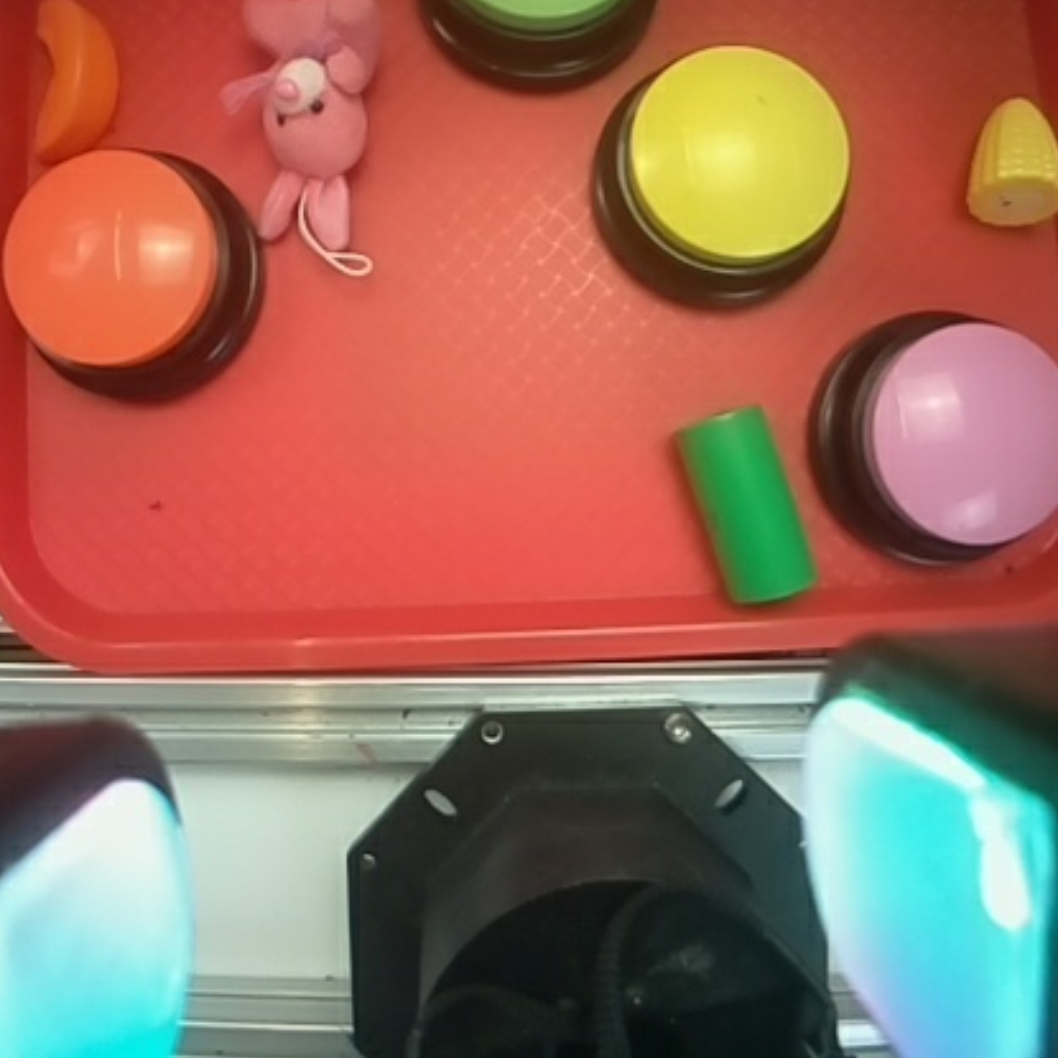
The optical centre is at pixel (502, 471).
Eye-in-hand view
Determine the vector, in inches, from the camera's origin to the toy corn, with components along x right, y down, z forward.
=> [7.0, -4.2, 11.0]
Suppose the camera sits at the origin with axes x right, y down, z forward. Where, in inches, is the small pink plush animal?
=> [-2.4, -4.7, 10.6]
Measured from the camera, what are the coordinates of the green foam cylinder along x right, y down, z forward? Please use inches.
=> [3.2, 0.5, 10.9]
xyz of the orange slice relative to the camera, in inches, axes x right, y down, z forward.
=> [-5.8, -5.5, 11.1]
